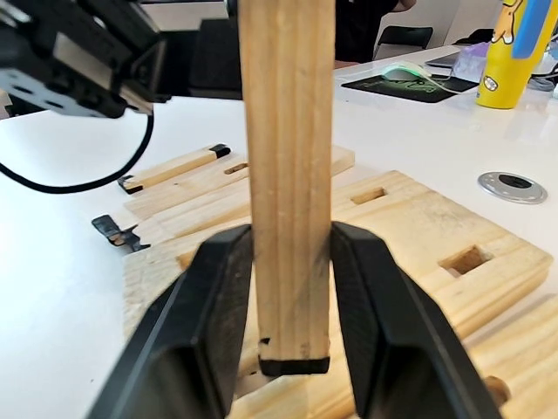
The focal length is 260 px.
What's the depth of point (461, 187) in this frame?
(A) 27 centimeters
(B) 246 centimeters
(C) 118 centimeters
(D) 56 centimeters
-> A
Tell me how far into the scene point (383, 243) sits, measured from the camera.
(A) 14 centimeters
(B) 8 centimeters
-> B
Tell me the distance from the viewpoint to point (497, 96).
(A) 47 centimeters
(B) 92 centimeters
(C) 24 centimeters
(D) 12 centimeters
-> A
